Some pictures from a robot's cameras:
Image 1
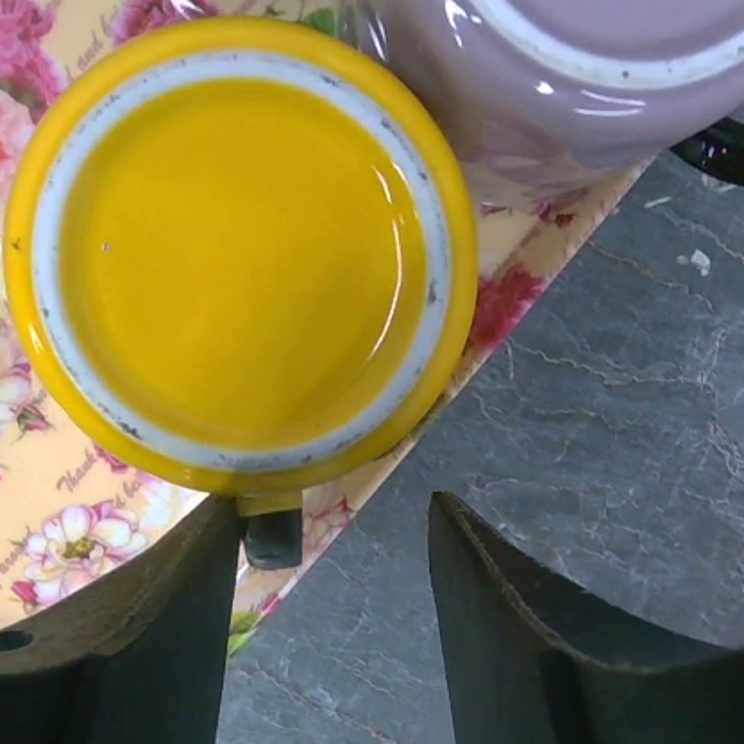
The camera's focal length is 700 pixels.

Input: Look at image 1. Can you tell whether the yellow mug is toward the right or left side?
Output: left
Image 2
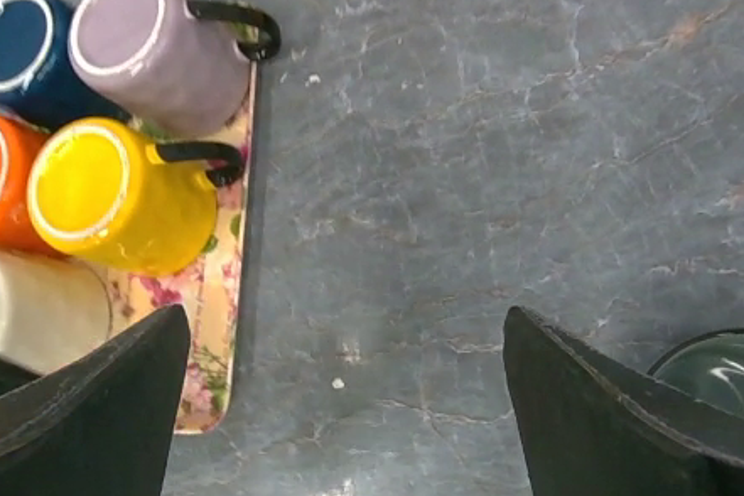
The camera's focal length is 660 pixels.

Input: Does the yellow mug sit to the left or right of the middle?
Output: left
